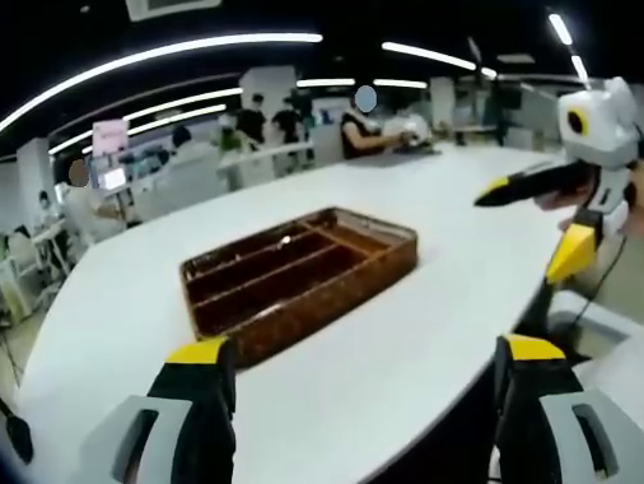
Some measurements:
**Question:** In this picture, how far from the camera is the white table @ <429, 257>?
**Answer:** The depth is 436 millimetres.

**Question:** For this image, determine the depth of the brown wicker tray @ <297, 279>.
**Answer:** The depth is 399 millimetres.

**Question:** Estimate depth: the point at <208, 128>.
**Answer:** Around 3792 millimetres.

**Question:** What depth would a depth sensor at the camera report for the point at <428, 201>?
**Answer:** Somewhere near 701 millimetres.

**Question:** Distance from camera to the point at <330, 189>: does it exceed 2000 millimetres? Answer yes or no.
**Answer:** No

